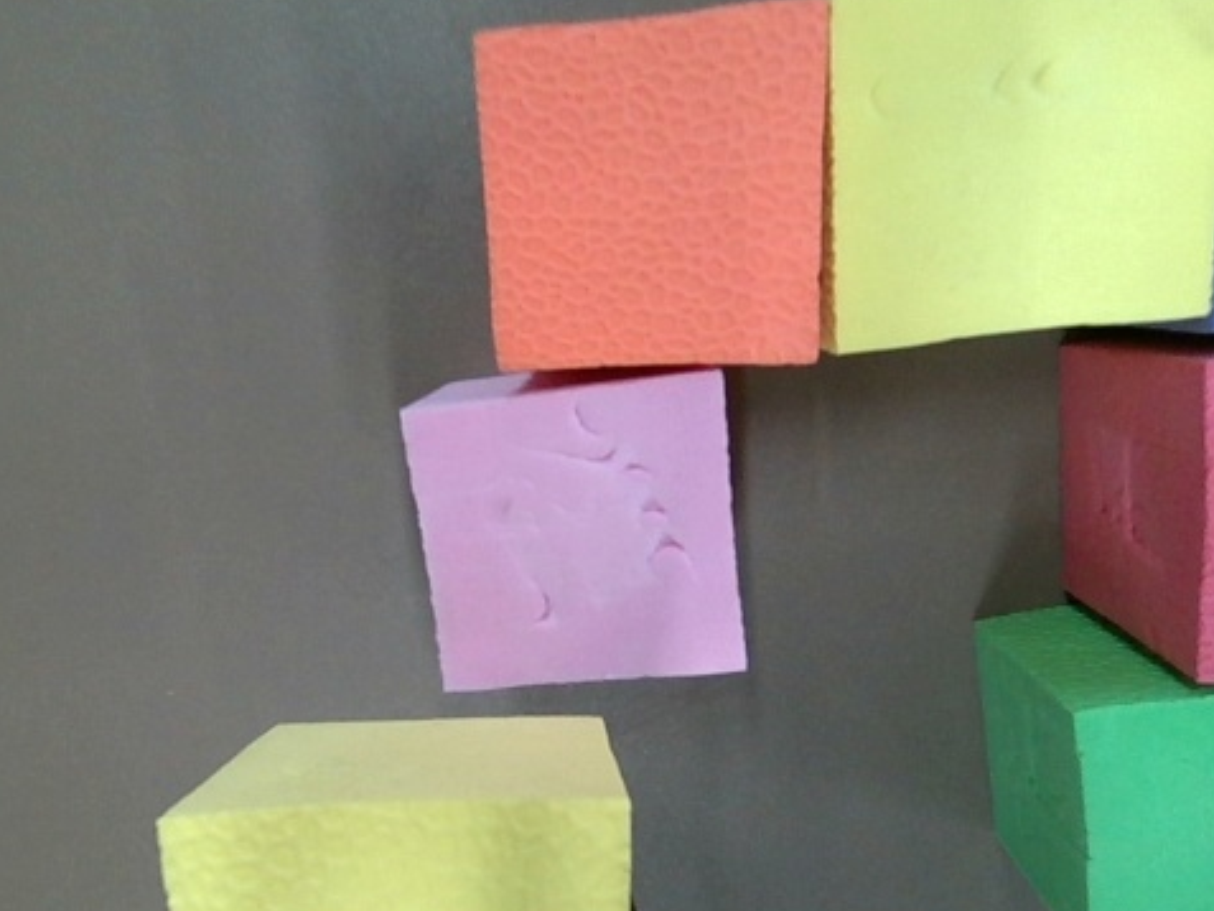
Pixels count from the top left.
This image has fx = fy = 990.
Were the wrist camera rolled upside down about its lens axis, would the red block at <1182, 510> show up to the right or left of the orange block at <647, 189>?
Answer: left
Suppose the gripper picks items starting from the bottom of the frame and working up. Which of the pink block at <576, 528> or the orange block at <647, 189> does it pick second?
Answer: the orange block
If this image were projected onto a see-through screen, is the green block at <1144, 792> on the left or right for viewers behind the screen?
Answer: left
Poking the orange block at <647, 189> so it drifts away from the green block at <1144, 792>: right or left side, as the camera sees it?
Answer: right
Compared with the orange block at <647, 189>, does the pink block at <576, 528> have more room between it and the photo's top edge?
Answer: yes
